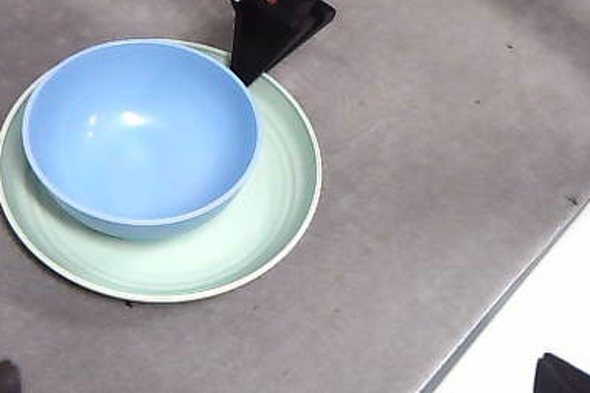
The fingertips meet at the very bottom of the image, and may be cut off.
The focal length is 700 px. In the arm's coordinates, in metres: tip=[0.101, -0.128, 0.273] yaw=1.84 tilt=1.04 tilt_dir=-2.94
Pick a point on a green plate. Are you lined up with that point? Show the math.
Green plate: at (277, 184)
Where the gripper would land if it went straight down: below the image
Error right in the image ≈ 0.023 m
Error up in the image ≈ 0.249 m
Image right, in the arm's axes = (cos(yaw), sin(yaw)) = (cos(1.84), sin(1.84)) = (-0.266, 0.964)
Image up, in the arm's axes = (-sin(yaw), cos(yaw)) = (-0.964, -0.266)
Move = error right * image right + error up * image up = 0.023 * (-0.266, 0.964) + 0.249 * (-0.964, -0.266) = (-0.246, -0.044) m
Target = tip + move = (0.101, -0.128) + (-0.246, -0.044) = (-0.145, -0.172) m
Length of the move = sqrt((-0.246)^2 + (-0.044)^2) = 0.250 m
Lined up (within 0.02 m)? 0.250 >= 0.02, so no
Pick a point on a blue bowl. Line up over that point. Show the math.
Blue bowl: at (140, 134)
Where the gripper would land if it went straight down: below the image
Error right in the image ≈ -0.069 m
Error up in the image ≈ 0.279 m
Image right, in the arm's axes = (cos(yaw), sin(yaw)) = (cos(1.84), sin(1.84)) = (-0.266, 0.964)
Image up, in the arm's axes = (-sin(yaw), cos(yaw)) = (-0.964, -0.266)
Move = error right * image right + error up * image up = -0.069 * (-0.266, 0.964) + 0.279 * (-0.964, -0.266) = (-0.251, -0.141) m
Target = tip + move = (0.101, -0.128) + (-0.251, -0.141) = (-0.150, -0.269) m
Length of the move = sqrt((-0.251)^2 + (-0.141)^2) = 0.288 m
Lined up before the move (within 0.02 m)? 0.288 >= 0.02, so no
